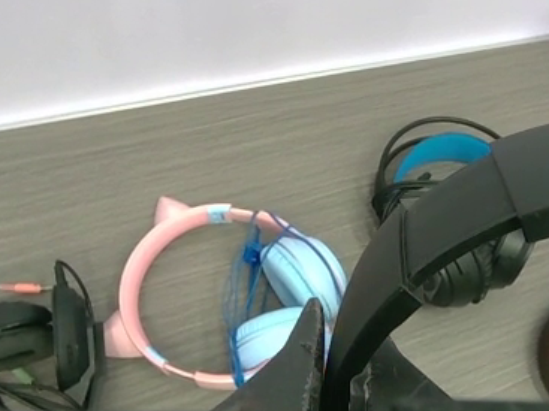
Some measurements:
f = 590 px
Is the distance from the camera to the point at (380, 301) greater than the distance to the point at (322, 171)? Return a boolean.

false

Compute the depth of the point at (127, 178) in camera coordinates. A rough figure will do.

641 mm

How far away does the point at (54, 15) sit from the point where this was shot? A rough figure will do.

570 mm

